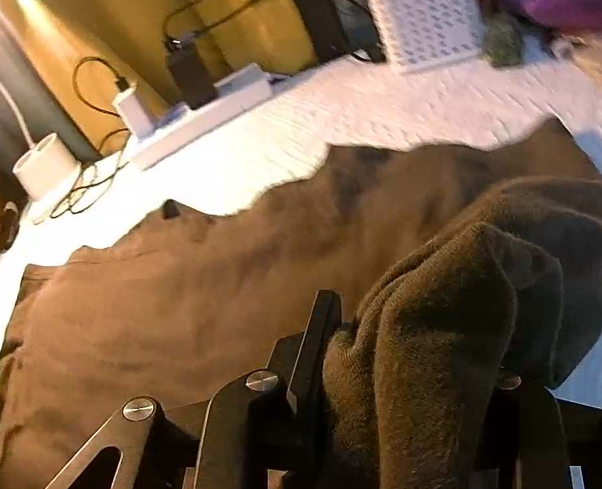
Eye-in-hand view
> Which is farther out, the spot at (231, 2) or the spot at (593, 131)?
spot at (231, 2)
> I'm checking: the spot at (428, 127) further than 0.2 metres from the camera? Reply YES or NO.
YES
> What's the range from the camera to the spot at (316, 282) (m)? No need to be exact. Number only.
0.22
